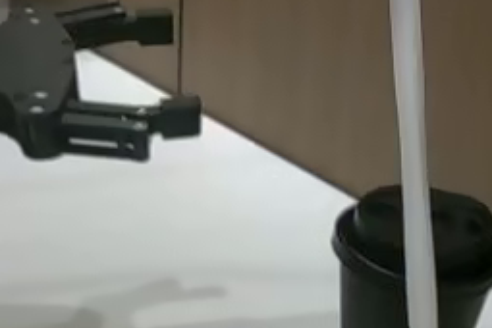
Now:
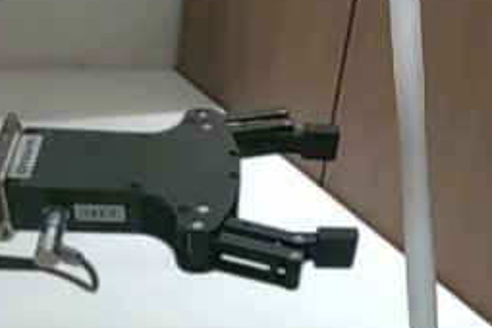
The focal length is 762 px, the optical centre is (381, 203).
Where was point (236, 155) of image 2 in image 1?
[69, 43]
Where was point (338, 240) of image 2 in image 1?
[182, 109]
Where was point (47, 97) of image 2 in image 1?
out of view
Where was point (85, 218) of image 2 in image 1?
out of view
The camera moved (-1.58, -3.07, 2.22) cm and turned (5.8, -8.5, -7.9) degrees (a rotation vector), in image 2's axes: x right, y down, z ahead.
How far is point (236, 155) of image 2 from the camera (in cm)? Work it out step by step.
Same point in image 1: (69, 43)
Lens distortion: small
Corrected for the turn = (69, 43) rotated by (-5.8, 8.5, 7.9) degrees = (216, 96)
Parallax in y = 96 − 155 = -59 px
Pixels from centre = 96 − 203 = -107 px
Depth = (focal length × move down − pixels from centre × move ahead) / parallax = (762 × (-3.07) − (-107) × 2.22) / (-59) = (-2339.34 − (-237.54)) / (-59) = -2101.8 / (-59) = 35.6 cm
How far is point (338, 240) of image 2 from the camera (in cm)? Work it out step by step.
Same point in image 1: (182, 109)
Lens distortion: small
Corrected for the turn = (182, 109) rotated by (-5.8, 8.5, 7.9) degrees = (309, 170)
Parallax in y = 170 − 240 = -70 px
Pixels from centre = 170 − 203 = -33 px
Depth = (focal length × move down − pixels from centre × move ahead) / parallax = (762 × (-3.07) − (-33) × 2.22) / (-70) = (-2339.34 − (-73.26)) / (-70) = -2266.08 / (-70) = 32.4 cm
